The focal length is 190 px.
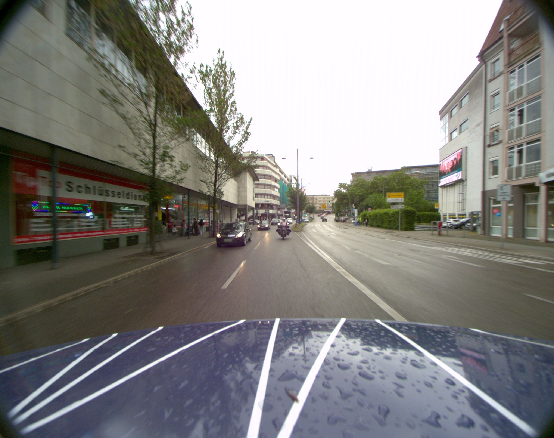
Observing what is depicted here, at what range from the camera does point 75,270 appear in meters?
6.25

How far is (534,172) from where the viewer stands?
42.2 ft

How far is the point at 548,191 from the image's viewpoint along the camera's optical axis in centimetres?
1233

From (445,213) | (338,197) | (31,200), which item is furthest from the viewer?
(338,197)

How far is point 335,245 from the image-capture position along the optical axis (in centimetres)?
1280

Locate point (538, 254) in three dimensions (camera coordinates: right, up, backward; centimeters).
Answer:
(1332, -168, -995)

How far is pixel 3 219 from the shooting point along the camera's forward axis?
19.3ft

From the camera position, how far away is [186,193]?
1608 centimetres

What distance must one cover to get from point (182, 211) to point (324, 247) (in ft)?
40.7

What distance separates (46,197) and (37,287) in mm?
4066

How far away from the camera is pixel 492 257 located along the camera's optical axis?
9.48 meters

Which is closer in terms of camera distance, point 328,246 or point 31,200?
point 31,200

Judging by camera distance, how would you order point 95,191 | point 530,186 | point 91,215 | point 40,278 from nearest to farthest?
1. point 40,278
2. point 95,191
3. point 91,215
4. point 530,186

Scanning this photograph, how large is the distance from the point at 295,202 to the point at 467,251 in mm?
20871

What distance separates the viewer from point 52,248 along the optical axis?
19.1ft

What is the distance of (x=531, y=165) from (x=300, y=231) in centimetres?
1905

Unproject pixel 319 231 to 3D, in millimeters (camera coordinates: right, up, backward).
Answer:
(5598, -1388, -26197)

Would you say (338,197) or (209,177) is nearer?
(209,177)

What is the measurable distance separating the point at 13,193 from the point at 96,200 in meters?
2.73

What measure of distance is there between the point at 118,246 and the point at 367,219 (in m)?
40.8

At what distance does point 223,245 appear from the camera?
1094 cm

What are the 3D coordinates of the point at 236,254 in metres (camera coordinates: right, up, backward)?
(-2.05, -1.63, -9.51)
